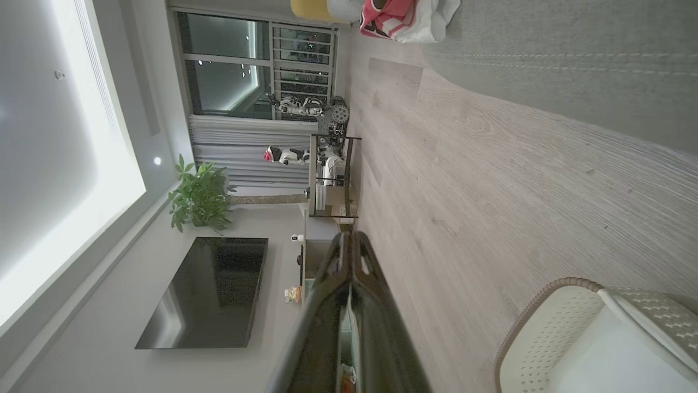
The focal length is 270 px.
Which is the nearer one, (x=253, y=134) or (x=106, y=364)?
(x=106, y=364)

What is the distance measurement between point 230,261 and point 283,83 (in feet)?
8.33

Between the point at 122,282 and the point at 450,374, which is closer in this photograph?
the point at 450,374

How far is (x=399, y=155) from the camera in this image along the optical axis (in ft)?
4.84

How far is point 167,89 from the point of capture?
3595 millimetres

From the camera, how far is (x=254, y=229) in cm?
330.1

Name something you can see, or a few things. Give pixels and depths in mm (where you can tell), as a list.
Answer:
- shelf rack (313, 174)
- plant (199, 197): 3637 mm
- black TV (209, 292): 2566 mm

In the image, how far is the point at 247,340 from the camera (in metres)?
2.18

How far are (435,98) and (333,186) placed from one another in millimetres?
1736

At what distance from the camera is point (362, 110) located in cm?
247.3

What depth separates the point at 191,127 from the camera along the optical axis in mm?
3824

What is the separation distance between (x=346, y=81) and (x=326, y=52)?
0.51 meters

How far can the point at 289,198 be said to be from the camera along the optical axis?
317.7cm

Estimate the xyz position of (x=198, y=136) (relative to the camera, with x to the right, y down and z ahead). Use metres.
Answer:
(-2.142, -0.866, 3.871)

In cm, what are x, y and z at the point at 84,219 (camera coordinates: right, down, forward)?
(-276.9, 23.7, 277.4)

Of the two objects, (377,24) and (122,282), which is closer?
(377,24)

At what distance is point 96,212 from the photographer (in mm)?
2919

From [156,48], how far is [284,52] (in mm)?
1581
